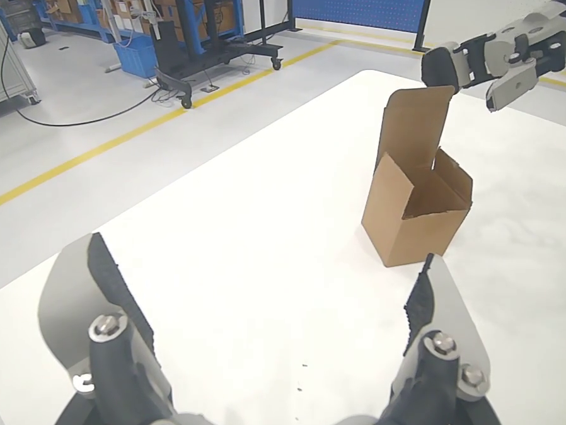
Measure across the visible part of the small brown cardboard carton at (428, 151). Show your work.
Actual size ≈ 19.7 cm
Edges: (406, 263), (442, 87)
Size in the image = √((442 - 406)² + (263 - 87)²) = 180 px
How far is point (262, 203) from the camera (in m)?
0.459
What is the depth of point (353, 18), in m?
3.063
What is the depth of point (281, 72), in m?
2.574
